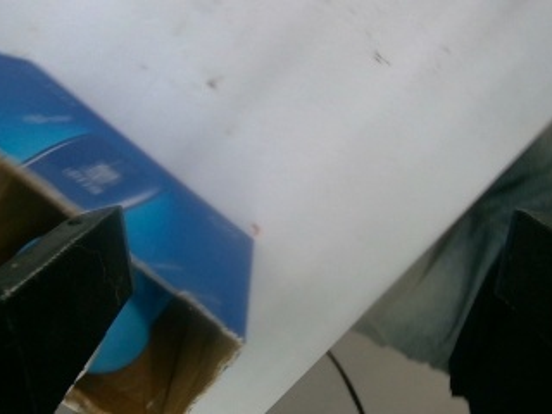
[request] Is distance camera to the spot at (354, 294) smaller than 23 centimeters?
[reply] nope
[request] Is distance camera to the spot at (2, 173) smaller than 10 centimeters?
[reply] nope
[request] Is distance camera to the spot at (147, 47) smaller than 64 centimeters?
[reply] yep
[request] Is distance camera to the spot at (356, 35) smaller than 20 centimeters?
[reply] nope
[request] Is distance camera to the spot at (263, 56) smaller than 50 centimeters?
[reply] yep
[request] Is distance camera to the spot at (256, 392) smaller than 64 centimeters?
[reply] yep
